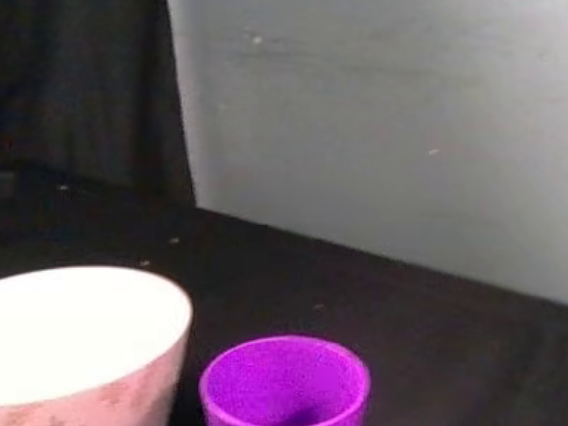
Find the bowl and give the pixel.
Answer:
[42,383]

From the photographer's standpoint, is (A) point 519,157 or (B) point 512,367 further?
(A) point 519,157

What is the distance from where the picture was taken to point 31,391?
0.33 metres

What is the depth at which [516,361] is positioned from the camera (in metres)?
0.39

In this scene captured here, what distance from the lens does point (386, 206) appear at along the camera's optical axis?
885mm

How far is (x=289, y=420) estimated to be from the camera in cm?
26.3

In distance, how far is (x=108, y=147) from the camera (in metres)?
1.03

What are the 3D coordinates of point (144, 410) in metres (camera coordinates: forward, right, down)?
(0.258, -0.062, 0.088)

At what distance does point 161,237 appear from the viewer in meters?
0.61

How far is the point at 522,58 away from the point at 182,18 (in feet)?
1.96

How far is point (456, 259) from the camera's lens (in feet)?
2.75

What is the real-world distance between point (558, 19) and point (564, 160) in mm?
166

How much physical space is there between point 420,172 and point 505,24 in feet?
0.73

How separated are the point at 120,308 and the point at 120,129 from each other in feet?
2.43

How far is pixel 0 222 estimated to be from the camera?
66.0 cm

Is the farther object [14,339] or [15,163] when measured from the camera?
[15,163]

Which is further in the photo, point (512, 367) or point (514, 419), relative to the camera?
point (512, 367)

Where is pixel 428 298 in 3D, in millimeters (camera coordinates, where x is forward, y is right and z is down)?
(474, 119, 71)
